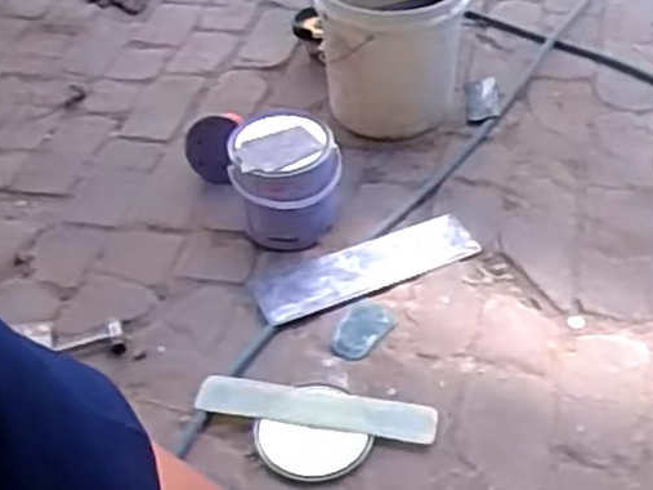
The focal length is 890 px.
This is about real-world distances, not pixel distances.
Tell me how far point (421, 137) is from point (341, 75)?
0.18 metres

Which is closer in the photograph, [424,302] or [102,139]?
[424,302]

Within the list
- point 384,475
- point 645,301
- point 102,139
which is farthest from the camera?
point 102,139

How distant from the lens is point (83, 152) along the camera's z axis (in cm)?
160.7

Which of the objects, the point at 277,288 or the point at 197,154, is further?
the point at 197,154

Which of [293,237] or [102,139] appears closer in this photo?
[293,237]

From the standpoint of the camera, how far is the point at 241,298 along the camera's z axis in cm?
132.6

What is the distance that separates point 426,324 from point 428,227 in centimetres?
18.6

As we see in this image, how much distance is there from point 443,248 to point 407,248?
5.6 cm

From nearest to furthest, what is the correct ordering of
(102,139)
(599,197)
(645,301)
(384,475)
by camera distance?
(384,475)
(645,301)
(599,197)
(102,139)

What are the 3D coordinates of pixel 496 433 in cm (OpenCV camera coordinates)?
(21.6, 24.0, 113.3)

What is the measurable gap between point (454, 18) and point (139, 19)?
0.83 meters

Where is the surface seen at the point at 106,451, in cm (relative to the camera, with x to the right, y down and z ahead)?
(-8.1, 7.6, 33.0)

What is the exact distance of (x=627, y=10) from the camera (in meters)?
1.83

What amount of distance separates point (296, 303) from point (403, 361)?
7.14 inches

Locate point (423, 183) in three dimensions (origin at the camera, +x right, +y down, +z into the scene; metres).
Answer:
(0.159, -0.101, 1.471)

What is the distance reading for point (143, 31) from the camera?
1.93 m

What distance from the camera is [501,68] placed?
1725mm

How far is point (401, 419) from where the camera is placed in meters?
1.14

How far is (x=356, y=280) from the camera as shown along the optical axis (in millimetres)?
1329

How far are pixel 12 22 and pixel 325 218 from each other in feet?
3.58

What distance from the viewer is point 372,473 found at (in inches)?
43.16

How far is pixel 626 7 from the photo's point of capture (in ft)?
6.04
